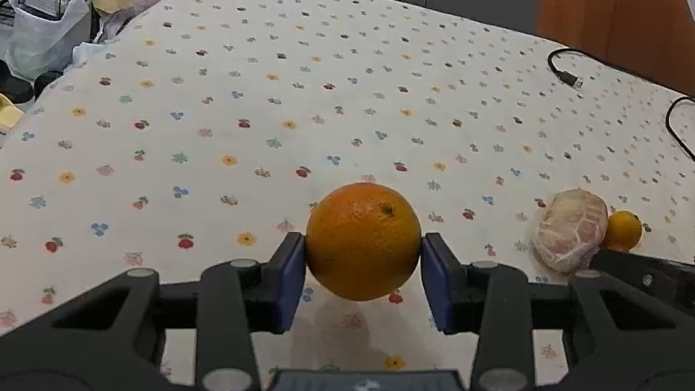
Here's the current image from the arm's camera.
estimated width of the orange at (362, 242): 3.6 cm
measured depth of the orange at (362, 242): 14.0 cm
